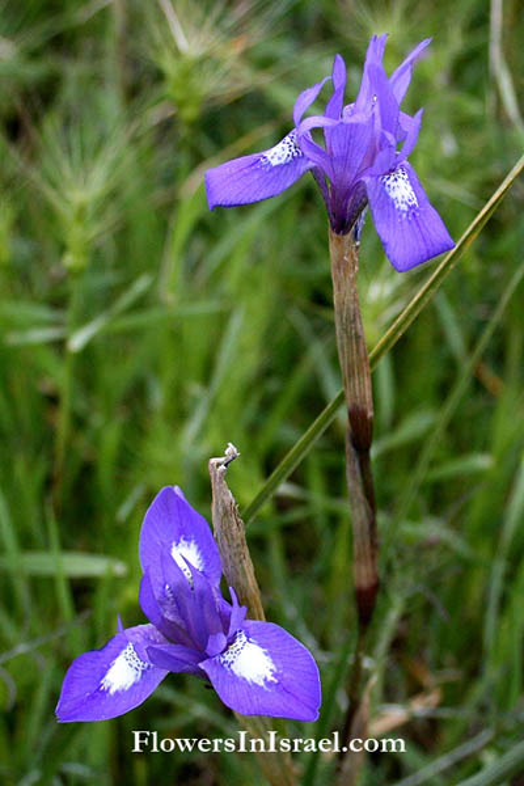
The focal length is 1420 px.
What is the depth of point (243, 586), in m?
0.275
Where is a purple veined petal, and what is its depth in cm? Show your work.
Position in the image: (266, 673)
Endpoints: (216, 655), (320, 697)
Size in the image = √((320 - 216)² + (697 - 655)²) = 112 px
Real size ≈ 2.0 cm
Distance from the camera = focal length · real size / size in the image = 1420 · 2.0 / 112 = 25.4 cm
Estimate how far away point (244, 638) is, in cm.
26.6
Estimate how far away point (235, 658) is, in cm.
26.2
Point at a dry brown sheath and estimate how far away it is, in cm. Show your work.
Position in the image: (356, 418)
Endpoints: (345, 237), (368, 622)
Size in the image = √((368 - 345)² + (622 - 237)²) = 386 px
Real size ≈ 7.8 cm
Distance from the camera = focal length · real size / size in the image = 1420 · 7.8 / 386 = 28.7 cm
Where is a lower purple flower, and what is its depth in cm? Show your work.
Position in the image: (190, 634)
Endpoints: (143, 611), (318, 684)
Size in the image = √((318 - 143)² + (684 - 611)²) = 190 px
Real size ≈ 3.6 cm
Distance from the camera = focal length · real size / size in the image = 1420 · 3.6 / 190 = 26.9 cm
